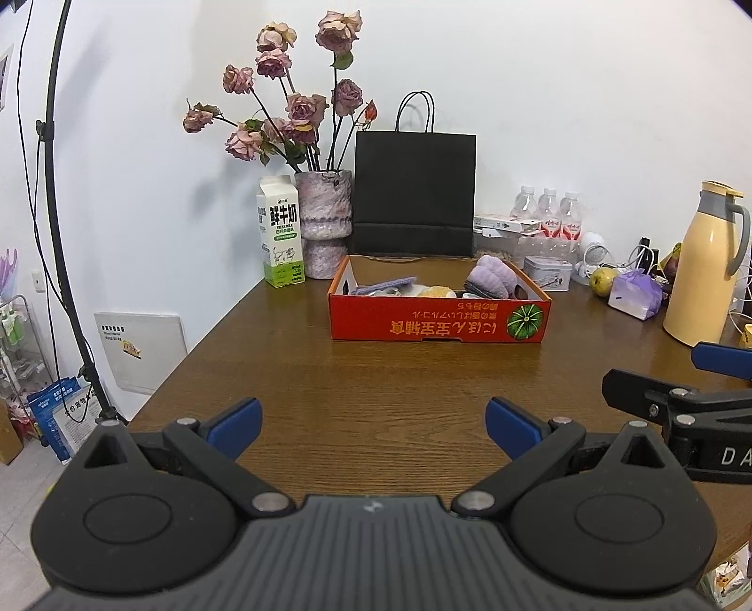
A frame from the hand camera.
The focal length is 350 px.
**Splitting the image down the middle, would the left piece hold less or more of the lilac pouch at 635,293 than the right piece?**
less

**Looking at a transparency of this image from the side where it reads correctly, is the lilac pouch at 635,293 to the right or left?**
right

